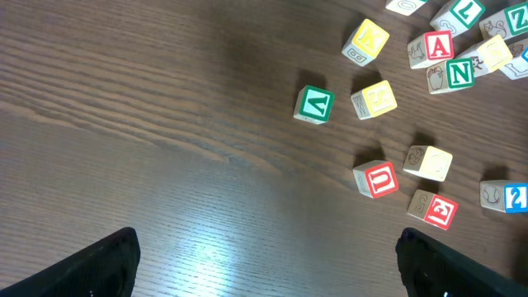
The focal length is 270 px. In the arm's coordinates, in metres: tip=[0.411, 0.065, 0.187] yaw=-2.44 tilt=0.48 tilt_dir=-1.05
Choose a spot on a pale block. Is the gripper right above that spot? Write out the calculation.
Pale block: pixel (314, 103)
Spot straight below the gripper: (247, 183)
Error right in the image ~ 0.064 m
Error up in the image ~ 0.082 m
Image right, in the arm's axes = (cos(yaw), sin(yaw)) = (cos(-2.44), sin(-2.44)) = (-0.764, -0.645)
Image up, in the arm's axes = (-sin(yaw), cos(yaw)) = (0.645, -0.764)
Move = error right * image right + error up * image up = 0.064 * (-0.764, -0.645) + 0.082 * (0.645, -0.764) = (0.004, -0.104) m
Goal = tip + move = (0.411, 0.065) + (0.004, -0.104) = (0.415, -0.039) m
Distance to move = sqrt(0.004**2 + (-0.104)**2) = 0.104 m
Lined up (within 0.02 m)? 0.104 >= 0.02, so no
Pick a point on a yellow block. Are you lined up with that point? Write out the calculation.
Yellow block: pixel (371, 37)
Spot straight below the gripper: (247, 183)
Error right in the image ~ 0.121 m
Error up in the image ~ 0.149 m
Image right, in the arm's axes = (cos(yaw), sin(yaw)) = (cos(-2.44), sin(-2.44)) = (-0.764, -0.645)
Image up, in the arm's axes = (-sin(yaw), cos(yaw)) = (0.645, -0.764)
Move = error right * image right + error up * image up = 0.121 * (-0.764, -0.645) + 0.149 * (0.645, -0.764) = (0.004, -0.192) m
Goal = tip + move = (0.411, 0.065) + (0.004, -0.192) = (0.415, -0.127) m
Distance to move = sqrt(0.004**2 + (-0.192)**2) = 0.192 m
Lined up (within 0.02 m)? 0.192 >= 0.02, so no
